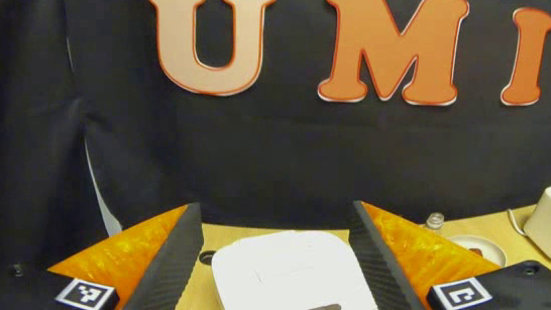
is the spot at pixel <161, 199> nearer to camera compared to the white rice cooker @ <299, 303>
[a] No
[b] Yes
a
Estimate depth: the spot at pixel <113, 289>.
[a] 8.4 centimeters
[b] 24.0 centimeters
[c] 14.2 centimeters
a
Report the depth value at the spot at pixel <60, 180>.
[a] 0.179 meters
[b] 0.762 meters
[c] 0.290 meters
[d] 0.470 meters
b
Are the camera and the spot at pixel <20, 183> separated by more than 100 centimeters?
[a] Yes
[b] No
b
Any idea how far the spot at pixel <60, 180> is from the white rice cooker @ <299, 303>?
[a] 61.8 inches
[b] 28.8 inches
b
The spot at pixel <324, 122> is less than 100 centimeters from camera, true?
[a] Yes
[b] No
a
